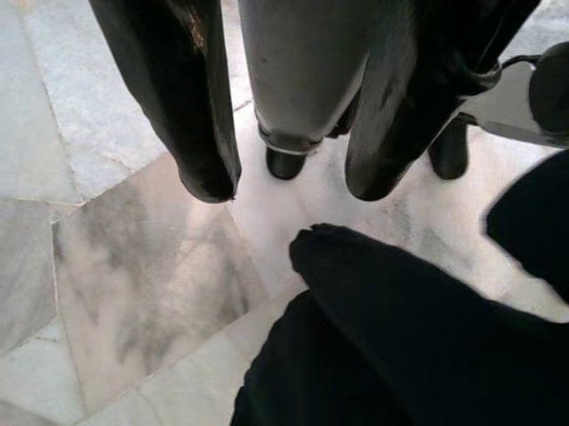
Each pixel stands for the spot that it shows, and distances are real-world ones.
Question: Length of the straight line joining the spot at pixel (33, 101) and the spot at pixel (121, 192)? Round it. Reply in plain English.
Answer: Around 21 cm.

Question: depth from camera for the spot at pixel (203, 379)
Round it. Reply in plain English.
Answer: It's 62 cm away.

Question: Roughly how far is the spot at pixel (395, 158) from the spot at pixel (203, 379) in the actual scene? Round it. Reply in plain English.
Answer: Approximately 64 cm.

Question: Find the distance between the spot at pixel (245, 221) and the camera. Round it. Reply in plain English.
Answer: It's 62 cm away.

Question: Give me the range from the camera to the spot at pixel (121, 192). Round it. Reply in plain English.
Answer: It's 60 cm away.

Question: Which is further into the scene, the spot at pixel (395, 158) or the spot at pixel (33, 101)? Reply in plain English.
Answer: The spot at pixel (33, 101) lies farther out.

Question: Where along the depth axis is the spot at pixel (86, 320), counting from the camera? Round it. Reply in plain English.
Answer: The camera is 60 cm from the spot at pixel (86, 320).

Question: How far into the scene is the spot at pixel (163, 213), counting from the camera? Round it. Reply in plain English.
Answer: I'd estimate 61 cm.

